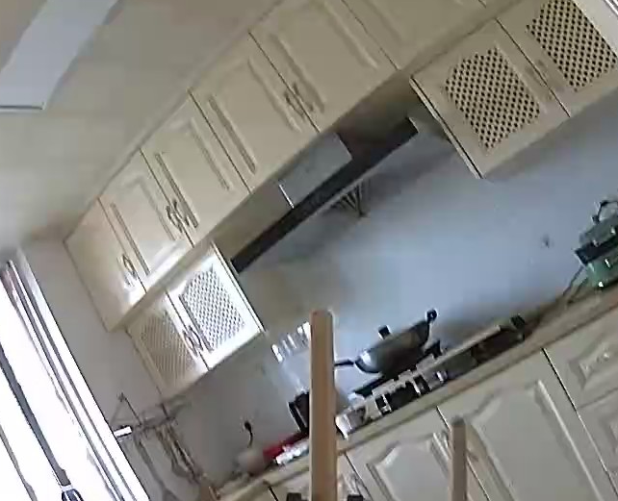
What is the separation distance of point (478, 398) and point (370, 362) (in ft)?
1.679

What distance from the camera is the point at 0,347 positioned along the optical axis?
7.815 feet

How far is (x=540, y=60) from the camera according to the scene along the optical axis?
1778 mm

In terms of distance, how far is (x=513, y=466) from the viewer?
1.674 m

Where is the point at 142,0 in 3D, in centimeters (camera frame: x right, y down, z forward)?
(-53.4, -83.8, 179.5)

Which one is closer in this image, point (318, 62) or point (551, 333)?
point (551, 333)

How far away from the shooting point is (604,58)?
5.489ft

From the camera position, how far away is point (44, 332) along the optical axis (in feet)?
8.425

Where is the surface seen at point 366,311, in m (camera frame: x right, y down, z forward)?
(0.234, 0.247, 2.442)

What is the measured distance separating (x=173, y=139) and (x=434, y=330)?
4.297ft

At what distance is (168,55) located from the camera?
211.8 centimetres

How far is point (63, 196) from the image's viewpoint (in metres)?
2.559

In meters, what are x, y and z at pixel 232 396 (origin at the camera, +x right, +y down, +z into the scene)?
(-0.378, 0.710, 2.858)

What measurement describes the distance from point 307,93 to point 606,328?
1.269 meters

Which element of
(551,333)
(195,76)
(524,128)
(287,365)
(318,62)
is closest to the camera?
(551,333)

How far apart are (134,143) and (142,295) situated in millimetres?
679

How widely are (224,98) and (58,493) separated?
1.723 m

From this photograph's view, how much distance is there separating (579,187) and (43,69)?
73.56 inches

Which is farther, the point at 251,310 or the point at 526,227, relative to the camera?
the point at 251,310

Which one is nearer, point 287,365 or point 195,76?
point 195,76

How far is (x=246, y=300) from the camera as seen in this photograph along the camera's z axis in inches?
96.38

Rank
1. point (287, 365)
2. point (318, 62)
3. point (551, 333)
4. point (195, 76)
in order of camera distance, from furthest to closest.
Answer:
point (287, 365) → point (195, 76) → point (318, 62) → point (551, 333)

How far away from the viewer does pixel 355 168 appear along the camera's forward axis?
197.3cm
